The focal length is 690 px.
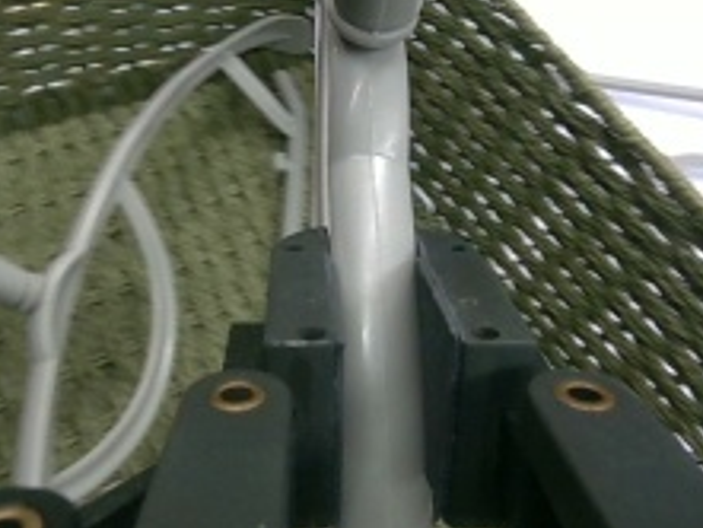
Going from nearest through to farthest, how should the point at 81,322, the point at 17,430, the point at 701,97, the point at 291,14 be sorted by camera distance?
the point at 17,430 → the point at 81,322 → the point at 291,14 → the point at 701,97

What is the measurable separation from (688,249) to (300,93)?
20.1 centimetres

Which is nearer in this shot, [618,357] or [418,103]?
[618,357]

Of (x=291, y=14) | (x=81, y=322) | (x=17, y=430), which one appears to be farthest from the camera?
(x=291, y=14)

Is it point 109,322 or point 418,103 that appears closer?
point 109,322

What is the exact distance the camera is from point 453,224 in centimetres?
32.8

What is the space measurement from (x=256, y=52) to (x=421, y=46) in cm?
10.3

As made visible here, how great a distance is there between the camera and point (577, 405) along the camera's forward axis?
0.07 metres

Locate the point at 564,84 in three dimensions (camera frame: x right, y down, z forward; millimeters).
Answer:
(77, -65, 251)

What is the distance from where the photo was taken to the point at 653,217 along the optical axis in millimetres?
241

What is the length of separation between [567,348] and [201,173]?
0.18m

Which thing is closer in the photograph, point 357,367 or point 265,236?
point 357,367

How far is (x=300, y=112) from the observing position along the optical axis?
341mm

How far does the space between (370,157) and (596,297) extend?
0.18m

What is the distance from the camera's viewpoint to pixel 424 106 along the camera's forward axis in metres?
0.32

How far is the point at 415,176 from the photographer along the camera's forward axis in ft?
1.12

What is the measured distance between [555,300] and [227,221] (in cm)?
14.5

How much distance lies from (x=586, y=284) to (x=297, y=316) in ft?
0.70

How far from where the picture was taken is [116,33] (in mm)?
307

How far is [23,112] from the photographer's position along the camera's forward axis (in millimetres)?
307

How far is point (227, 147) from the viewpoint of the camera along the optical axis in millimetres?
331

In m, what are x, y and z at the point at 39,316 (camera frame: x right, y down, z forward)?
(-0.092, 0.015, 0.198)

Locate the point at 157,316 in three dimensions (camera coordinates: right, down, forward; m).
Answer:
(-0.072, 0.019, 0.253)
